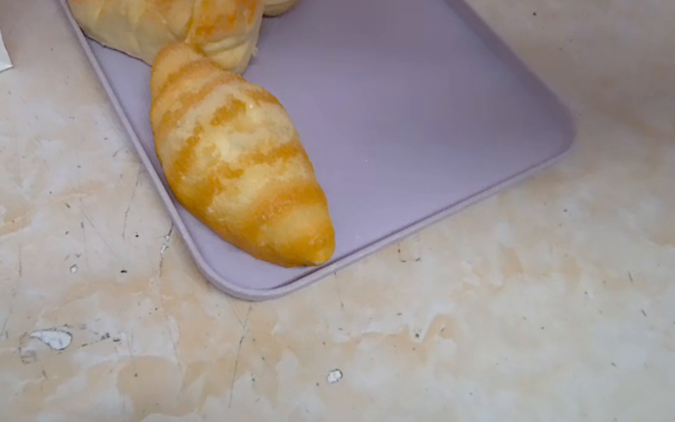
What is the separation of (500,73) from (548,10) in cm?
11.0

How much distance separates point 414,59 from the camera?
370 mm

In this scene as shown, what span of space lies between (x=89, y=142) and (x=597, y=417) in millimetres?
291

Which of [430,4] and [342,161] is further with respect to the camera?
[430,4]

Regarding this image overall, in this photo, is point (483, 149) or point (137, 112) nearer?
point (137, 112)

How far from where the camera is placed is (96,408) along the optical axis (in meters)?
0.199

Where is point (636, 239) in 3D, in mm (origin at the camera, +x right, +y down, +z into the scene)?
(180, 18, 334)

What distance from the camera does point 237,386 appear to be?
22.0 centimetres

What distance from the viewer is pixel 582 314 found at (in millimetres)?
291

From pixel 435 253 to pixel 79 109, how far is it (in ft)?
0.692

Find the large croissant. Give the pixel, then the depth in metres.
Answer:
(233,160), 0.236 metres

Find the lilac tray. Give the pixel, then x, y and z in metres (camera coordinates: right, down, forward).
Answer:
(417, 106), at (0.049, -0.062, 0.345)

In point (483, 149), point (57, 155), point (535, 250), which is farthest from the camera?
point (483, 149)

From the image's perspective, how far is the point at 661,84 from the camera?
17.09 inches

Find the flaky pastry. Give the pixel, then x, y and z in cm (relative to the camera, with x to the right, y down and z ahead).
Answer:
(154, 1), at (-10.0, -10.5, 28.0)

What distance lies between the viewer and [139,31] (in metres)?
0.289

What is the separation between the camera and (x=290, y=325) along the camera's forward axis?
24.3 centimetres

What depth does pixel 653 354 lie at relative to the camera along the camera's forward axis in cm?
28.9

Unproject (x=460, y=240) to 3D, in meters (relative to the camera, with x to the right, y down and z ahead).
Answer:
(0.068, 0.016, 0.298)

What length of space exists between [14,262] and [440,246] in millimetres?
215
